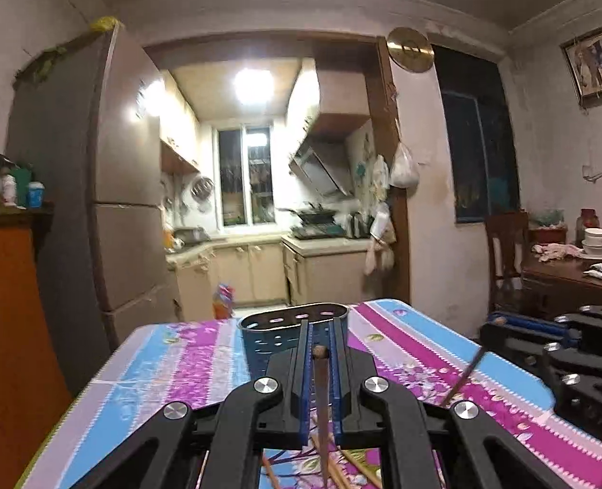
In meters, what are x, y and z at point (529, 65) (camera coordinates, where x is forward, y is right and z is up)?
(1.556, 1.883, 1.536)

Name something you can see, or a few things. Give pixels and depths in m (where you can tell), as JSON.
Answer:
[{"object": "blue perforated metal utensil holder", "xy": [293, 335]}, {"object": "flowered tablecloth", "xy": [167, 374], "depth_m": 0.484}, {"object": "brown chopstick", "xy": [322, 421]}]

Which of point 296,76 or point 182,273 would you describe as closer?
point 182,273

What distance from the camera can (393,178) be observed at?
1.54m

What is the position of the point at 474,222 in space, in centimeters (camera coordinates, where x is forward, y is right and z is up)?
(171.1, 114.7, 15.3)

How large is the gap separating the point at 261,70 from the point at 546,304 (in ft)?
8.82

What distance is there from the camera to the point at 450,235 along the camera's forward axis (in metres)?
1.67

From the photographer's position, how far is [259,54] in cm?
161.1

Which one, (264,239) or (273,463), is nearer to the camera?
(273,463)

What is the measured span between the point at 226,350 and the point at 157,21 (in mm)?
1930

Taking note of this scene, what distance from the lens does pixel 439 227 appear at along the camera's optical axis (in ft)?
5.42

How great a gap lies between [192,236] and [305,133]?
1.60 metres

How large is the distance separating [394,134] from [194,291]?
1.63 metres

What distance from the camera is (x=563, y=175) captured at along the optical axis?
1519 millimetres

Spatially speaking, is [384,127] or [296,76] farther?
[296,76]

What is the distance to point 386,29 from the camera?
4.952 ft

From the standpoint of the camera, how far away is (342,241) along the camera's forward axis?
6.796 ft

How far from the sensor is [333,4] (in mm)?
1446
